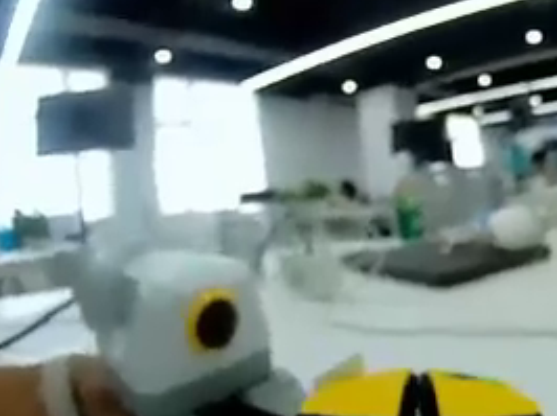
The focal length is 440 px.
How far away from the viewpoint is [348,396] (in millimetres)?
93

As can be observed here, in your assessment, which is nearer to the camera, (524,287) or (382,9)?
(524,287)

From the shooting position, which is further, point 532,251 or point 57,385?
point 532,251

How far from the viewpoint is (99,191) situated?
4.256 meters

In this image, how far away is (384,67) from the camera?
18.139 ft

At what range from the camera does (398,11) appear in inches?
159.58

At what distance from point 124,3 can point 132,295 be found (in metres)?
4.223

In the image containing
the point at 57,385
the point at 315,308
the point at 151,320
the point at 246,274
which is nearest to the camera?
the point at 151,320

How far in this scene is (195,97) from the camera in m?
5.122

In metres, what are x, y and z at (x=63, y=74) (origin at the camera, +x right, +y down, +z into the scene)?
(-2.308, -1.268, 4.098)

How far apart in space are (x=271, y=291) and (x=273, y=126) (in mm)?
4996

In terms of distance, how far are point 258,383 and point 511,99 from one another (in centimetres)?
532.6

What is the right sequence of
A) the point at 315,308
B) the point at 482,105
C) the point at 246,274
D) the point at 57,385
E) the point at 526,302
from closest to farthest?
the point at 246,274, the point at 57,385, the point at 526,302, the point at 315,308, the point at 482,105

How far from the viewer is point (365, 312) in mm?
541

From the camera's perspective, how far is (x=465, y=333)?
38.8cm

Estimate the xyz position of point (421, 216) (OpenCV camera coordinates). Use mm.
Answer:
(349, 22, 1050)

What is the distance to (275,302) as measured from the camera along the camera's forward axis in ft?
2.236

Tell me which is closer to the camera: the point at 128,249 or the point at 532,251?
the point at 128,249

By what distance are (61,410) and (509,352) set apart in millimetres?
329

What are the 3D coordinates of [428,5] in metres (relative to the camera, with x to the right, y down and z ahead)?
(1.399, -2.020, 3.898)

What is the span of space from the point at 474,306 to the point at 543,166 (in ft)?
13.227

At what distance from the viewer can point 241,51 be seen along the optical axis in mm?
4611

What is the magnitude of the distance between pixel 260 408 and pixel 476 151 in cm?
513.5
